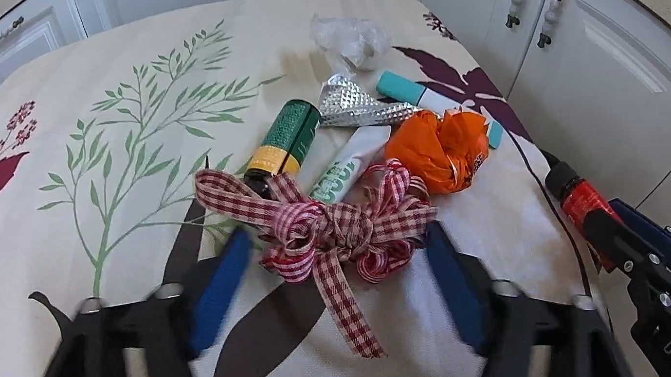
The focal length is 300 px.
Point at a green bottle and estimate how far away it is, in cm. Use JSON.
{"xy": [288, 133], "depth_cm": 14.4}
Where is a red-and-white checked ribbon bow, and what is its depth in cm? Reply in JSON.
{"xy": [327, 222], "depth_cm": 10.8}
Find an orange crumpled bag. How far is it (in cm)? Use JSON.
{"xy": [439, 148], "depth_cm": 12.3}
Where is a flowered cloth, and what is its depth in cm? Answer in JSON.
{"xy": [113, 144], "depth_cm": 16.7}
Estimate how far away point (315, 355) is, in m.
0.096
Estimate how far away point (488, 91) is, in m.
0.209
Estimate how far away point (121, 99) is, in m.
0.202
